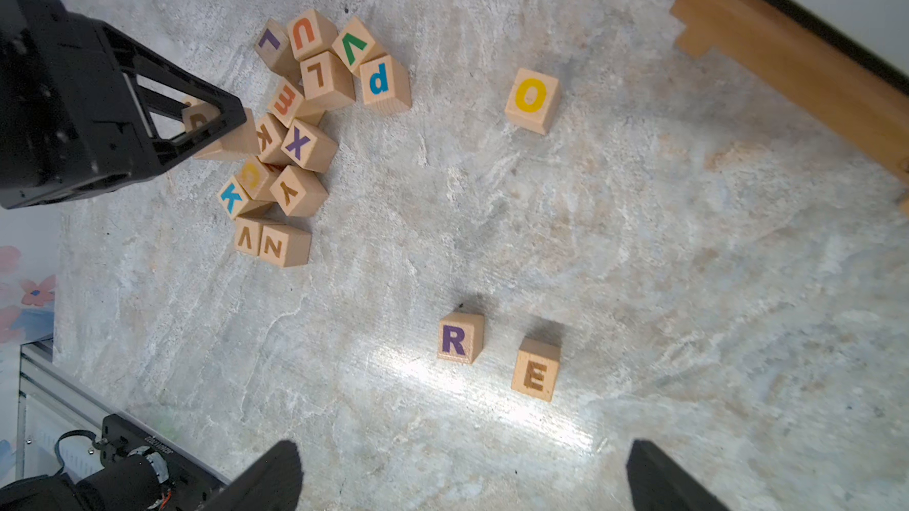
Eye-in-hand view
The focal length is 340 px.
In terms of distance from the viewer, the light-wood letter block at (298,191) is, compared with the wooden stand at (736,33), farther.
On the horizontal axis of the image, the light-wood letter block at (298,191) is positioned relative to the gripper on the left.
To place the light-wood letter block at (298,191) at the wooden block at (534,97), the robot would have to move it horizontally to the right in the image.
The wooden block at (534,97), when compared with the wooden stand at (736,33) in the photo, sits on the left.
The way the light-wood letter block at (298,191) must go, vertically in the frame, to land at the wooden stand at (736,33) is up.
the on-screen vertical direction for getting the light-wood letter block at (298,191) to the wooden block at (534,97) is up
